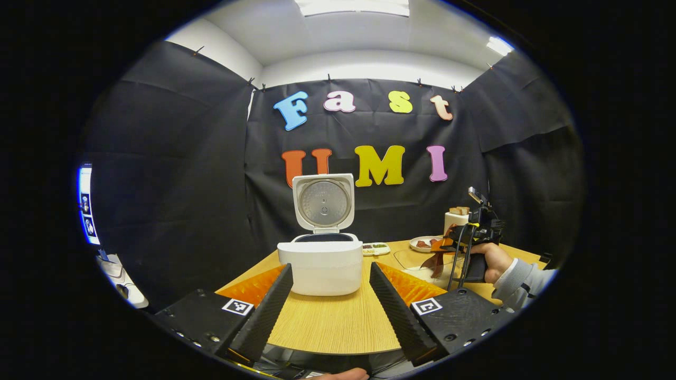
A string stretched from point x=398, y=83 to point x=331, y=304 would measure one hundred fifty-two centimetres.
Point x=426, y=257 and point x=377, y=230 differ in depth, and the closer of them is point x=426, y=257.
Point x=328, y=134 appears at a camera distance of ninety-nine centimetres.
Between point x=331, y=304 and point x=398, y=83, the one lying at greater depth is point x=398, y=83.
